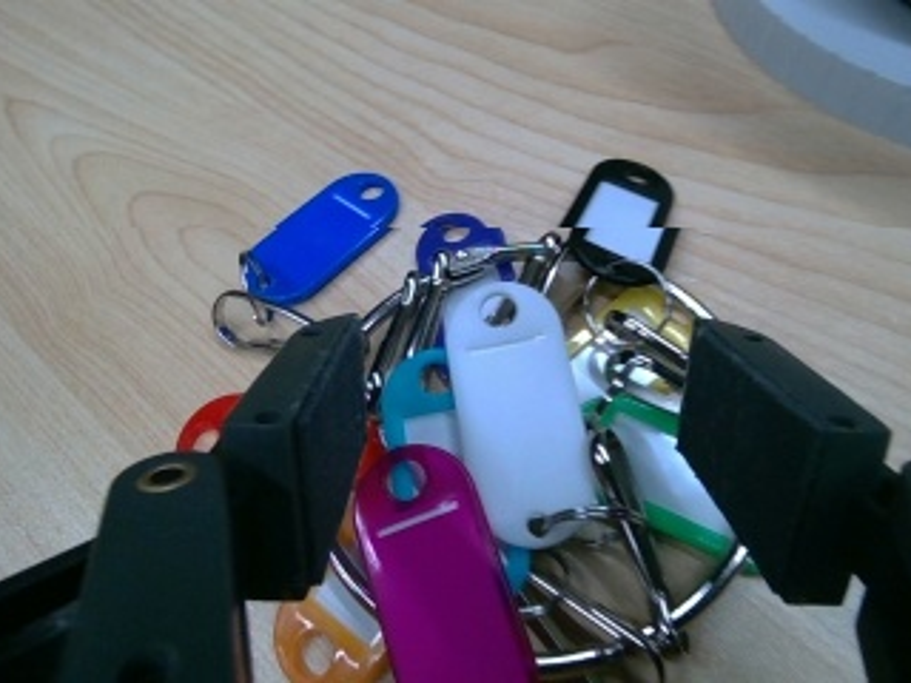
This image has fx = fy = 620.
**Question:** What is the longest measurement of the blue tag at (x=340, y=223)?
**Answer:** 4.6 cm

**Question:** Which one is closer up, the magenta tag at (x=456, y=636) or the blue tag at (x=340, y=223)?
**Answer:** the magenta tag

